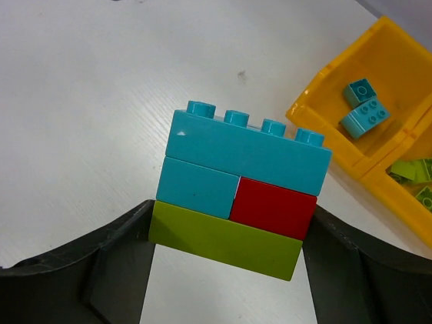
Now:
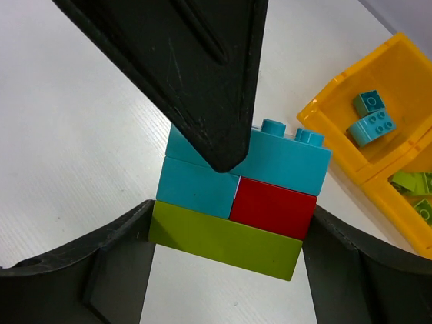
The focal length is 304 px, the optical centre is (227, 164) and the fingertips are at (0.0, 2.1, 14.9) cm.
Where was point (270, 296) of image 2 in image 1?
[271, 296]
